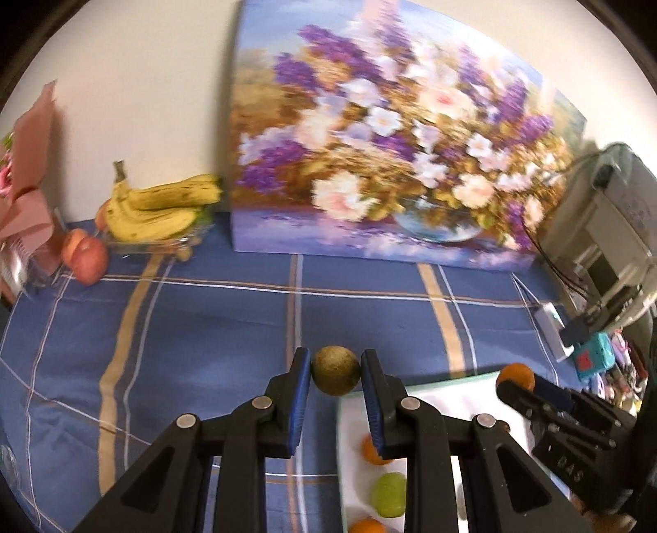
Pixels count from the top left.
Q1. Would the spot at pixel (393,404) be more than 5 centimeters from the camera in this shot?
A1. Yes

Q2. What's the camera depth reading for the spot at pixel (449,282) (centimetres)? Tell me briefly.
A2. About 39.1 centimeters.

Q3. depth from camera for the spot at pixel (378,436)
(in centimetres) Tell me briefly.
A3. 7.2 centimeters.

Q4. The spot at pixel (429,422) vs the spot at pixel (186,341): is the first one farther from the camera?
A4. No

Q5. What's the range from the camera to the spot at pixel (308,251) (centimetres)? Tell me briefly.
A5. 37.3 centimeters or so.

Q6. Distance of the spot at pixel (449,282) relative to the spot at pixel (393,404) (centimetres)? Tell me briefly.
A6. Roughly 36.0 centimeters.

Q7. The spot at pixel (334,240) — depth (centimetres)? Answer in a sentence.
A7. It's about 36.4 centimeters away.

